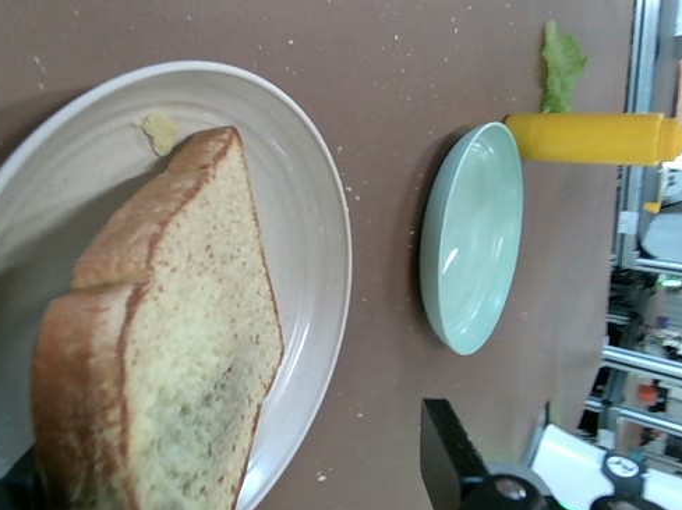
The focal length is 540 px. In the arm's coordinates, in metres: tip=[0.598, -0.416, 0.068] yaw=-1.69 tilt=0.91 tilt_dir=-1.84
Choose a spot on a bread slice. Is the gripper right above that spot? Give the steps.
Bread slice: at (161, 347)
Going straight down, the gripper lands at: (228, 394)
Offset right in the image: about -0.031 m
Offset up in the image: about 0.032 m
Image right, in the arm's axes = (cos(yaw), sin(yaw)) = (cos(-1.69), sin(-1.69)) = (-0.119, -0.993)
Image up, in the arm's axes = (-sin(yaw), cos(yaw)) = (0.993, -0.119)
Move = offset right * image right + offset up * image up = -0.031 * (-0.119, -0.993) + 0.032 * (0.993, -0.119) = (0.035, 0.027) m
New position = tip + move = (0.598, -0.416) + (0.035, 0.027) = (0.633, -0.389) m
Distance to move = sqrt(0.035^2 + 0.027^2) = 0.044 m
Lined up (within 0.02 m)? 0.044 >= 0.02, so no
